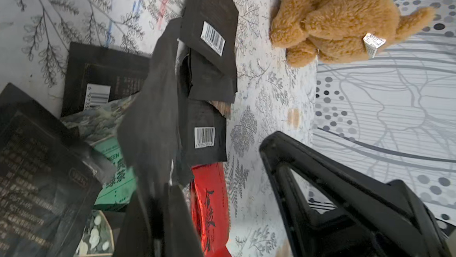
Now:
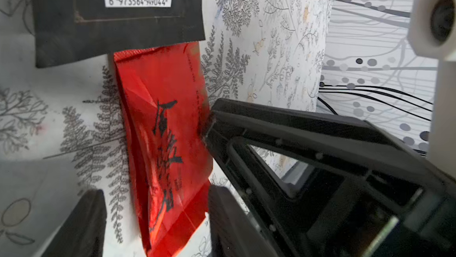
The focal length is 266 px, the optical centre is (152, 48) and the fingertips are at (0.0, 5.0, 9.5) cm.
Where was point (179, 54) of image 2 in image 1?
[214, 167]
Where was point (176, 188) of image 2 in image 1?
[211, 240]
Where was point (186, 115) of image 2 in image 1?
[217, 199]
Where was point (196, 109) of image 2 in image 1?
[222, 197]
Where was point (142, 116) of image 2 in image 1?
[200, 196]
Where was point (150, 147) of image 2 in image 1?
[203, 213]
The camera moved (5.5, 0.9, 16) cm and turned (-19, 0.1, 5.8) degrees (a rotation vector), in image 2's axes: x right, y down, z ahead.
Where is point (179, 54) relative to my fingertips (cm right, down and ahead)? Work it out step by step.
Match in image 1: (214, 167)
Lens distortion: small
Corrected for the turn = (214, 167) rotated by (19, -0.1, -5.8) degrees = (215, 66)
Disparity in x = 215 - 179 = 36 px
Pixels from centre = 215 - 152 = 63 px
Depth = (focal length * move right - pixels from centre * move ahead) / disparity = (266 * 5.5 - 63 * 16) / 36 = (1463 - 1008) / 36 = 455 / 36 = 12.6 cm
Right of the camera = (x - centre x) * depth / focal length = (179 - 152) * 12.6 / 266 = 1.3 cm
Down from the camera = (y - centre y) * depth / focal length = (54 - 48) * 12.6 / 266 = 0.3 cm
Offset = (right, down, depth) - fingertips = (1.3, 0.3, 12.6) - (0.0, 5.0, 9.5) = (1.3, -4.7, 3.1) cm
Would closing now pinch that exact spot? no
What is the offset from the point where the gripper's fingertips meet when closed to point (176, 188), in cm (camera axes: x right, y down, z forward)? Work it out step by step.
Match in image 1: (211, 240)
Lens distortion: small, but non-square pixels can throw off triangulation
Estimated depth: about 12.6 cm
Right of the camera: about 1.2 cm
Down from the camera: about 6.2 cm
Offset = (right, down, depth) - fingertips = (1.2, 6.2, 12.6) - (0.0, 5.0, 9.5) = (1.2, 1.2, 3.1) cm
Would closing now pinch that exact spot? no
